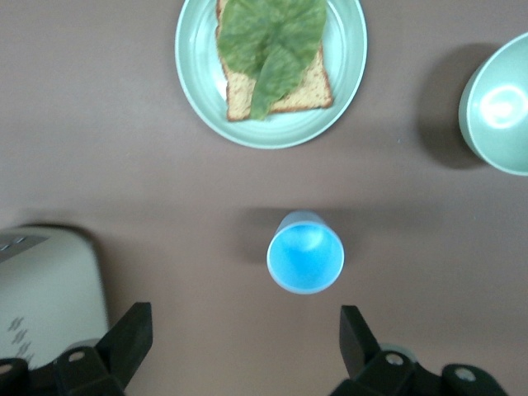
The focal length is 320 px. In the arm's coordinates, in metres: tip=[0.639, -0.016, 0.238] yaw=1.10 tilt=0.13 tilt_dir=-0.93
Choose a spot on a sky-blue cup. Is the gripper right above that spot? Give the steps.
Sky-blue cup: at (305, 252)
Spot straight below the gripper: (269, 211)
Gap right in the picture ≈ 0.044 m
Gap up in the picture ≈ -0.054 m
Picture right, in the arm's axes = (cos(yaw), sin(yaw)) = (cos(1.10), sin(1.10)) = (0.454, 0.891)
Picture up, in the arm's axes = (-sin(yaw), cos(yaw)) = (-0.891, 0.454)
Move = gap right · picture right + gap up · picture up = 0.044 · (0.454, 0.891) + (-0.054) · (-0.891, 0.454) = (0.068, 0.015) m
Target = tip + move = (0.639, -0.016) + (0.068, 0.015) = (0.707, -0.001) m
Length of the move = √(0.068² + 0.015²) = 0.070 m
Lined up (within 0.02 m)? 0.070 ≥ 0.02, so no
